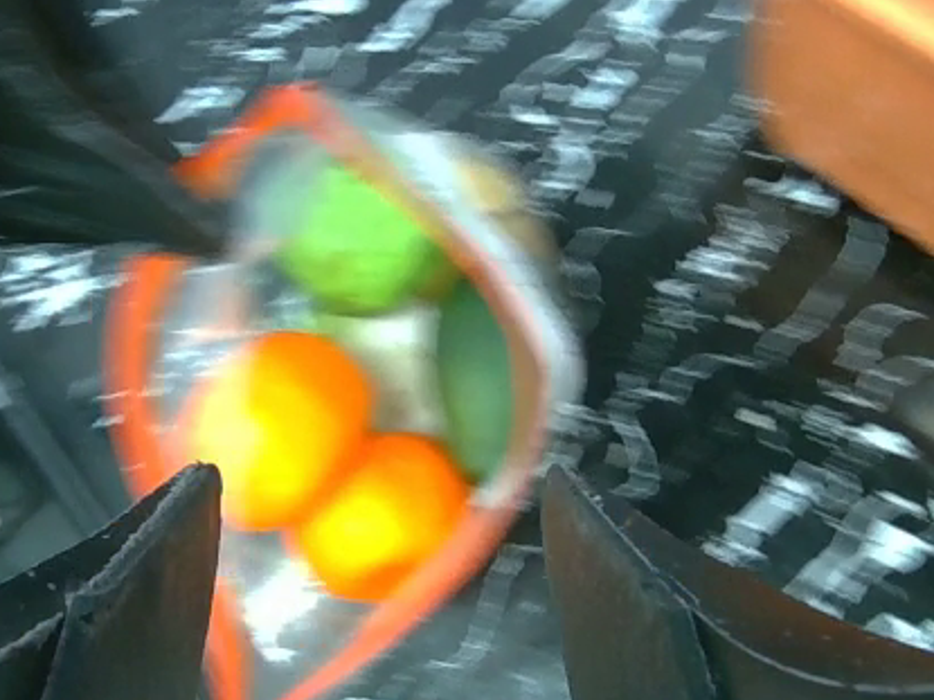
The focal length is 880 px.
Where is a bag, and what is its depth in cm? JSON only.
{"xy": [372, 361], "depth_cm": 35.4}
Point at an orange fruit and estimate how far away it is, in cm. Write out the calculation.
Location: (397, 505)
Endpoints: (327, 589), (440, 448)
Apparent span = sqrt((440 - 327)^2 + (589 - 448)^2) = 181 px
Real span ≈ 6.8 cm
Depth = focal length * real span / apparent span = 880 * 6.8 / 181 = 33.1 cm
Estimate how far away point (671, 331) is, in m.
0.443
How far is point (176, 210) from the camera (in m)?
0.241
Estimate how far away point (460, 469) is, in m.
0.337
